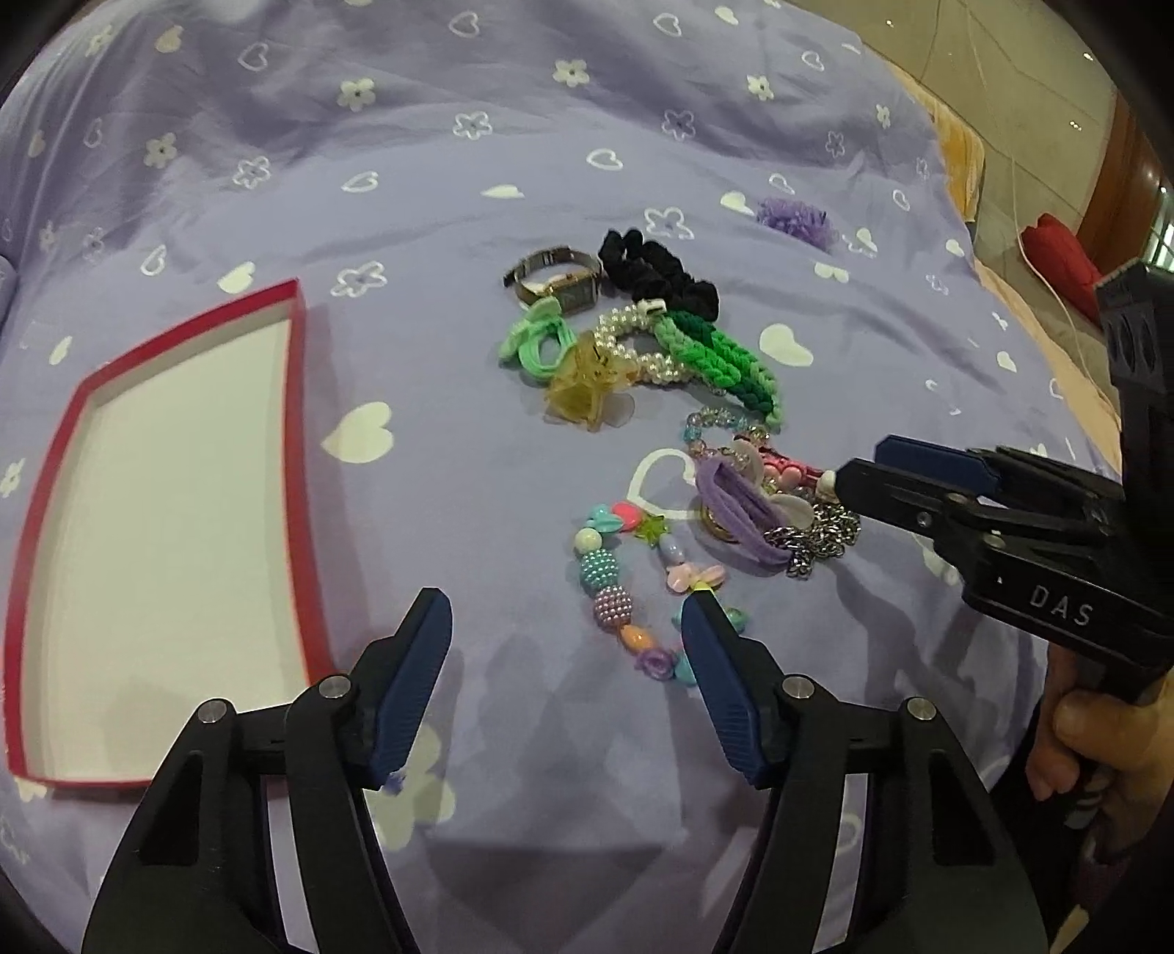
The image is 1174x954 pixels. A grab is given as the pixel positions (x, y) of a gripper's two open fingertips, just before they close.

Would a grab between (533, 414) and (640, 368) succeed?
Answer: No

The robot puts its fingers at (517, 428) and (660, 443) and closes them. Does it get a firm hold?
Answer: No

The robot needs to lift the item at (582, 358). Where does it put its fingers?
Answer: [[525, 384], [655, 396]]

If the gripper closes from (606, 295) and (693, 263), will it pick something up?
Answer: Yes

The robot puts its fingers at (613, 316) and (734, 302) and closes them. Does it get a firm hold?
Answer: Yes

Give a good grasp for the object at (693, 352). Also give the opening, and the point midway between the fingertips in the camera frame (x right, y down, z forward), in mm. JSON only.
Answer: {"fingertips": [[605, 312], [726, 293]], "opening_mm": 89, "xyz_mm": [61, -107, 245]}

